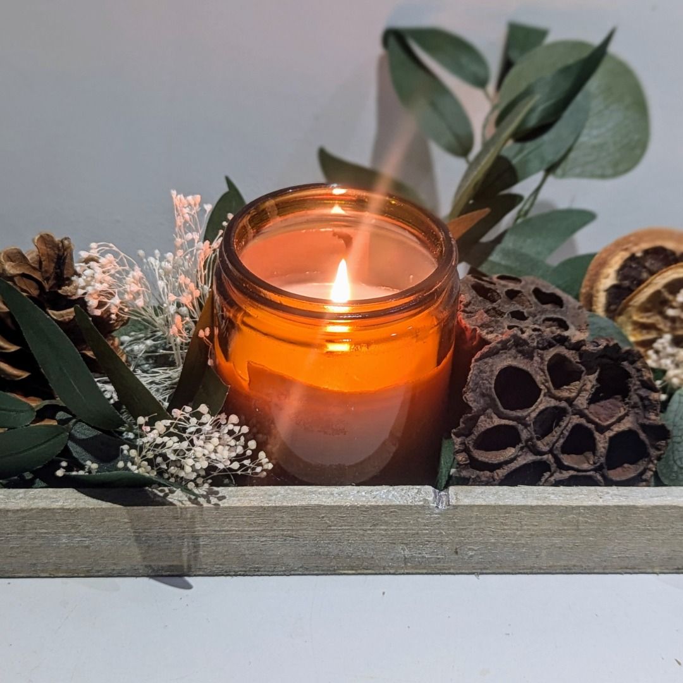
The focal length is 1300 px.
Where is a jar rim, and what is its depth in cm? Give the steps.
Location: (326, 306)
Edges: (218, 258), (455, 267)
Size in the image = √((455 - 218)² + (267 - 258)²) = 237 px
Actual size ≈ 6.6 cm
Depth = focal length · actual size / size in the image = 1300 · 6.6 / 237 = 36.2 cm
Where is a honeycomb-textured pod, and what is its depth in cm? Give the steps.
Location: (559, 415)
Edges: (465, 415), (659, 418)
Size in the image = √((659 - 465)² + (418 - 415)²) = 194 px
Actual size ≈ 5.8 cm
Depth = focal length · actual size / size in the image = 1300 · 5.8 / 194 = 38.9 cm
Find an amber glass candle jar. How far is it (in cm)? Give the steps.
Location: (338, 332)
Edges: (315, 185), (360, 482)
Size in the image = √((360 - 315)² + (482 - 185)²) = 300 px
Actual size ≈ 8.7 cm
Depth = focal length · actual size / size in the image = 1300 · 8.7 / 300 = 37.7 cm
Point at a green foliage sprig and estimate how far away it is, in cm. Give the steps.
Location: (518, 137)
Edges: (401, 102), (628, 170)
Size in the image = √((628 - 401)² + (170 - 102)²) = 237 px
Actual size ≈ 9.6 cm
Depth = focal length · actual size / size in the image = 1300 · 9.6 / 237 = 52.7 cm
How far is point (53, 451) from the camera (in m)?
0.381
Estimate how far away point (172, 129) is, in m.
0.556
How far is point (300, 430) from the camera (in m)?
0.375
